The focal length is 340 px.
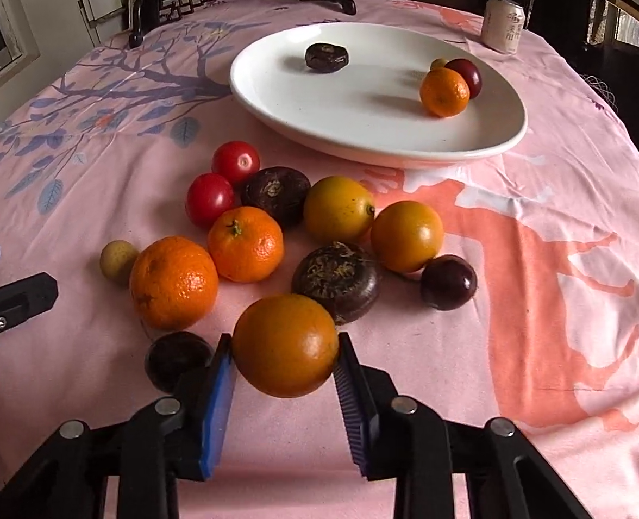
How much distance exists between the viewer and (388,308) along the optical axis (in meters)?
0.16

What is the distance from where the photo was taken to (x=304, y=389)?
0.10m

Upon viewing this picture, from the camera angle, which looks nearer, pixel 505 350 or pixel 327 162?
pixel 505 350

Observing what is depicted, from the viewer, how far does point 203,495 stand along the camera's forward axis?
0.10 metres

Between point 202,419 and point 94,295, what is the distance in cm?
13.7

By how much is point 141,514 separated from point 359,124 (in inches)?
9.99

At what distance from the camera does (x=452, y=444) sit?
0.07 metres

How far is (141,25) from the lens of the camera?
41.2cm

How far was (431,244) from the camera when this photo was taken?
0.505 ft

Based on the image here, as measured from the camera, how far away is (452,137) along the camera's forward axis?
0.762ft

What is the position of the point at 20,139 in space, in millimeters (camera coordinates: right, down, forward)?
(-367, -152, 271)

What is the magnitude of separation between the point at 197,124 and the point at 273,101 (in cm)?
6.6

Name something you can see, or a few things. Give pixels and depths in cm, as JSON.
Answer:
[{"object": "plate", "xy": [499, 143], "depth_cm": 19.3}]

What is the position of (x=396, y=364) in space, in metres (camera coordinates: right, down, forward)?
(0.036, 0.048, 0.146)

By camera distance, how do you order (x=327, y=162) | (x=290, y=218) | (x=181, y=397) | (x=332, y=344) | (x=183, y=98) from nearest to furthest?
(x=181, y=397) → (x=332, y=344) → (x=290, y=218) → (x=327, y=162) → (x=183, y=98)

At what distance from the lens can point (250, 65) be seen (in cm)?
25.7

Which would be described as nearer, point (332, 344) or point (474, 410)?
point (332, 344)

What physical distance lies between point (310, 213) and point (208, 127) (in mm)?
146
